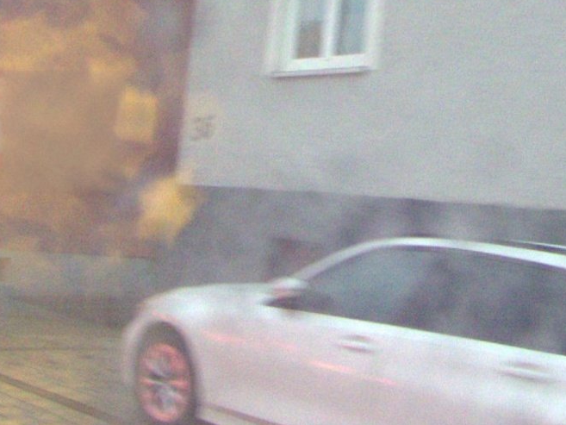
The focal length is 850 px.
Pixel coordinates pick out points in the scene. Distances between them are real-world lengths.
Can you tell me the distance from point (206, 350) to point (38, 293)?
9.43 metres

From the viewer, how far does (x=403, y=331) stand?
4141 mm

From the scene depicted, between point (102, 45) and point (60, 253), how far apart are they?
339 centimetres

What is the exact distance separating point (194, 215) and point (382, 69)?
262cm

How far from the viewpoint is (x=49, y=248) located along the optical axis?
46.1 feet

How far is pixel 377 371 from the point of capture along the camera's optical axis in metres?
4.17

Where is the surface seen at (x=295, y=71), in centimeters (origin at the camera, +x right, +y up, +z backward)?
(14, 128, -815)

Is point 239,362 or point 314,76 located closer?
point 239,362

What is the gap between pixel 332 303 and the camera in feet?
14.8

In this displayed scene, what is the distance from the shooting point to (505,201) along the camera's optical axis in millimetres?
6238

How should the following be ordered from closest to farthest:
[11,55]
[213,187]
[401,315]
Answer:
[401,315] < [213,187] < [11,55]

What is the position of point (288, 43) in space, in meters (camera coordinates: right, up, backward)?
(0.07, 1.55, -8.27)

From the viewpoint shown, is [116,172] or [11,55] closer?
[11,55]

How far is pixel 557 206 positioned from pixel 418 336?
2.35m

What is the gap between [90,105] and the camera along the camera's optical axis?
578 inches

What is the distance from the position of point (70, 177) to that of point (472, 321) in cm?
1134

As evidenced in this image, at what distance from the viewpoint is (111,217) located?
14923 mm

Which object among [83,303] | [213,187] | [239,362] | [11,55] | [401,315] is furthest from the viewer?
[83,303]

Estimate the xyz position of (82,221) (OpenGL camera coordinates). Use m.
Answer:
(-3.29, -0.16, -14.49)

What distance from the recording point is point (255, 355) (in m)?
4.80

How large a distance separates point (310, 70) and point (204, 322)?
3482 mm

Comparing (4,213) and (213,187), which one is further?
(4,213)

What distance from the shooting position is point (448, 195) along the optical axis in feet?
21.7
